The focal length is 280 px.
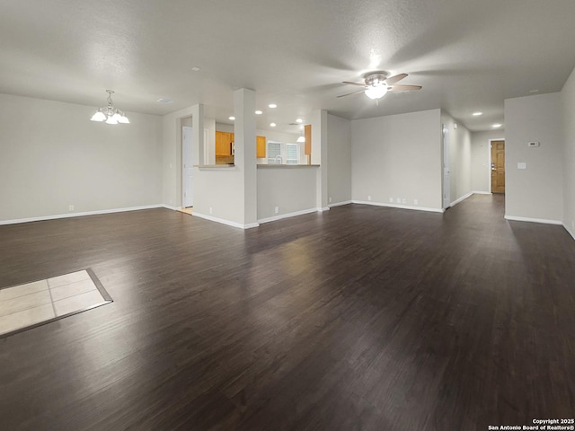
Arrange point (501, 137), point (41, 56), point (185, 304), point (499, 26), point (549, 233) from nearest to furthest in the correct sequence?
point (185, 304) < point (499, 26) < point (41, 56) < point (549, 233) < point (501, 137)

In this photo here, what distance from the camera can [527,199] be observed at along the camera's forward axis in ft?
19.2

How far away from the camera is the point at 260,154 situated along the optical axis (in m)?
9.99

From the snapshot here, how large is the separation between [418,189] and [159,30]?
672 centimetres

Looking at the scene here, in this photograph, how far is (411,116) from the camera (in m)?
7.38

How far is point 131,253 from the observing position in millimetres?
3953

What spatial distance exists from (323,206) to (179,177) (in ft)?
13.0

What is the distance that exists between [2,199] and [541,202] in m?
11.0

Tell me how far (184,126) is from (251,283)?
20.3 feet

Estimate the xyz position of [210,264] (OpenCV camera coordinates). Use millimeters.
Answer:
(-952, 607, 3502)

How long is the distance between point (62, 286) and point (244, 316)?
6.59 feet

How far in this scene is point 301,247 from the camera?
4199 millimetres

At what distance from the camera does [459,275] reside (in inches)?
121

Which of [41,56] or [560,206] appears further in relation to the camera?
[560,206]

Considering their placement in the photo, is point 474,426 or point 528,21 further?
point 528,21

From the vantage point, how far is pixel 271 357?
1759mm

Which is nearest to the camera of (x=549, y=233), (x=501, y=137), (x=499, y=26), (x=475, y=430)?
(x=475, y=430)

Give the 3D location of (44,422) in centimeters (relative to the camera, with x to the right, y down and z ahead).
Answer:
(-111, 95, 130)

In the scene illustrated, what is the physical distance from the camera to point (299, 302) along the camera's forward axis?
2.49 m

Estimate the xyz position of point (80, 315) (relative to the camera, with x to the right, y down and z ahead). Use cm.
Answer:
(-167, 81, 229)

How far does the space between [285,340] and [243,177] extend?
3.79 meters

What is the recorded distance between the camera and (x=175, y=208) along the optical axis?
7777 mm

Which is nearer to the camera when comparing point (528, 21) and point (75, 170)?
point (528, 21)
